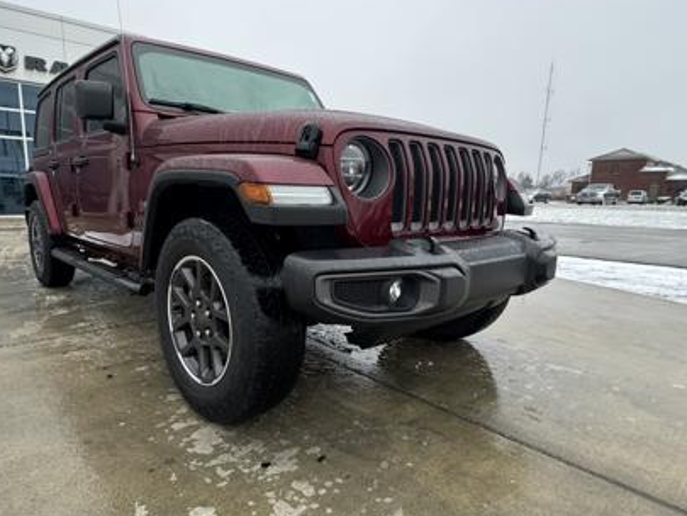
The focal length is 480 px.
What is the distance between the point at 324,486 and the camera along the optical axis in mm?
1782

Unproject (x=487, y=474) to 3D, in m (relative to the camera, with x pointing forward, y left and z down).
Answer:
(1.96, -0.55, 0.85)

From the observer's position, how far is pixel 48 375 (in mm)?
2551

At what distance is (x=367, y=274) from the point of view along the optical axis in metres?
1.73

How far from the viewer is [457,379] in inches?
113

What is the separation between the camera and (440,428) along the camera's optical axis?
228 centimetres

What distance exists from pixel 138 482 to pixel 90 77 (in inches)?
118

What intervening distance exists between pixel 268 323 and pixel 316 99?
242cm

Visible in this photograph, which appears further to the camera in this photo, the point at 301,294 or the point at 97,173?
the point at 97,173

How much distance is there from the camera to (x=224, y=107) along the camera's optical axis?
300cm

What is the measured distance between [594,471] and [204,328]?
1729 mm

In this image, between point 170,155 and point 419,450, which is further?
point 170,155

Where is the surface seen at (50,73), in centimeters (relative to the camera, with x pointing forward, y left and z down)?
(1448, 930, -582)

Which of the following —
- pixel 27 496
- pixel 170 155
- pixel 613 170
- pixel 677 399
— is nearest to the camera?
pixel 27 496

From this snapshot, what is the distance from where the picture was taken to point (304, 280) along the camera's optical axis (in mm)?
1679

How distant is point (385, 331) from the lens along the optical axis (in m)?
1.90

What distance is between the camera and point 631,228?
17835mm

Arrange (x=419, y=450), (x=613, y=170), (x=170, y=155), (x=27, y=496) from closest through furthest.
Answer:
(x=27, y=496) → (x=419, y=450) → (x=170, y=155) → (x=613, y=170)

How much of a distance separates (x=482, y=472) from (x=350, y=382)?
0.91m

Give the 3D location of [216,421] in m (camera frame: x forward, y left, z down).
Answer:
(2.08, 0.57, 0.73)

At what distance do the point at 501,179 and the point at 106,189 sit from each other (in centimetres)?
255

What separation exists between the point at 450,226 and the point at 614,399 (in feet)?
4.54

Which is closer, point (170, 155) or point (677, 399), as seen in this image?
point (170, 155)
